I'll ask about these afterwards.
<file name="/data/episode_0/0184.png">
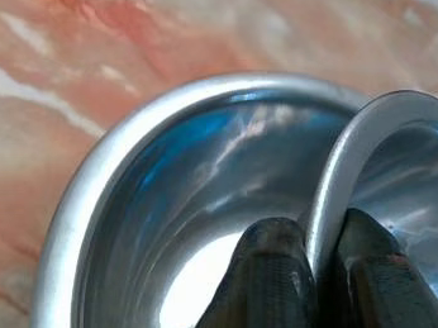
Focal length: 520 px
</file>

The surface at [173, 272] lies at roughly 15.1cm from the camera.
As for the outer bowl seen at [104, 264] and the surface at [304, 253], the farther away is the outer bowl seen at [104, 264].
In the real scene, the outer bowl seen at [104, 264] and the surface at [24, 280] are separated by 2.3cm, point to point.
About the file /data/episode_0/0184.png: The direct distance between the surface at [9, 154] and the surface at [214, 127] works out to 6.3cm.
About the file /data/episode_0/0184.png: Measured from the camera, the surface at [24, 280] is 13.5cm away.
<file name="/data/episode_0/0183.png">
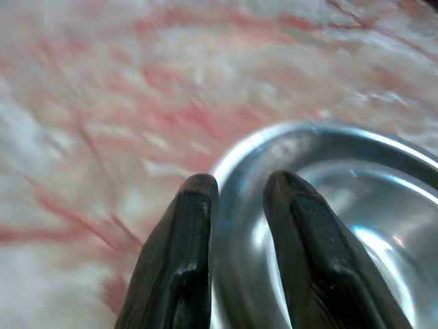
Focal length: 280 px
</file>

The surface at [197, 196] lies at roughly 7.4cm from the camera.
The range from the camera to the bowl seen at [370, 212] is 17.5cm.
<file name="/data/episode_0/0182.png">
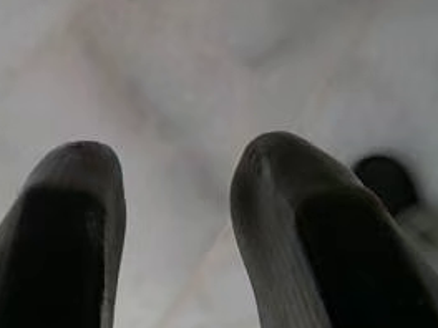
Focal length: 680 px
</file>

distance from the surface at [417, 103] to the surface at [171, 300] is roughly 30.8cm
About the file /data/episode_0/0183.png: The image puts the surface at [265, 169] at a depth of 17.0cm.
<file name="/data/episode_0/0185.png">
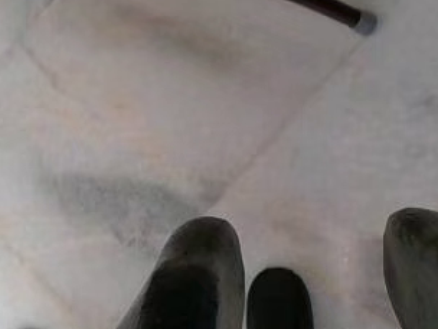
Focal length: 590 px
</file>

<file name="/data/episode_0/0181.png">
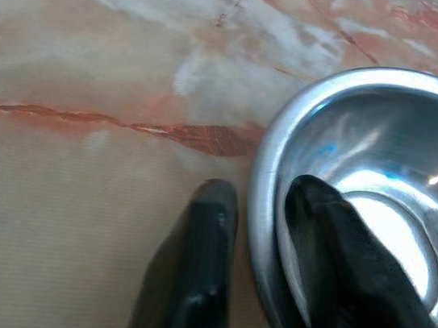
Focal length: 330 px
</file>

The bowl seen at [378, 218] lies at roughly 13.7cm from the camera.
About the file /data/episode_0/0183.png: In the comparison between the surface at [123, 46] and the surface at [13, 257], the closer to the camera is the surface at [13, 257].
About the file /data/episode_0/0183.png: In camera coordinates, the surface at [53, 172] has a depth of 19.0cm.
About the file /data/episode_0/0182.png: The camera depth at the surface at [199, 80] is 67.9cm.
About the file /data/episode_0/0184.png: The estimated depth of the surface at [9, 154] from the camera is 16.0cm.
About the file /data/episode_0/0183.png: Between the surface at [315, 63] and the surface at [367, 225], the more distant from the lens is the surface at [315, 63].
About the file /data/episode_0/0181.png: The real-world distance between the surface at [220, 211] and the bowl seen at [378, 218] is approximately 9.1cm.
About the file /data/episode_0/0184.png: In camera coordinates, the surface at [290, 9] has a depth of 29.7cm.
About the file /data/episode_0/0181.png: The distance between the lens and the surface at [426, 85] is 11.8cm.
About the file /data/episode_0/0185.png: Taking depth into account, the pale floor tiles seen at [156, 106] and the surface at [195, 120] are 5.0cm apart.
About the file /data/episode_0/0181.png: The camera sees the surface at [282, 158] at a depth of 10.3cm.
